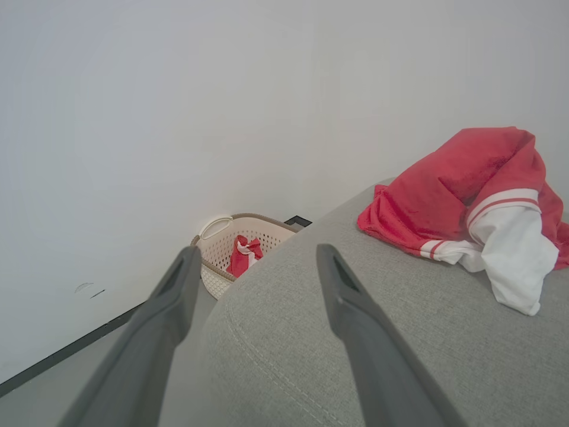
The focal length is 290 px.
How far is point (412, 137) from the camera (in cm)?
70.9
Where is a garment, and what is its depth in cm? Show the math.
Pixel: (468, 211)
Edge pixels: (460, 262), (527, 132)
Size in the image = √((527 - 460)² + (262 - 132)²) = 146 px
True size ≈ 15.8 cm
Distance = focal length × true size / size in the image = 290 × 15.8 / 146 = 31.4 cm
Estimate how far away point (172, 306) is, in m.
0.075
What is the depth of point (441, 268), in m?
0.295
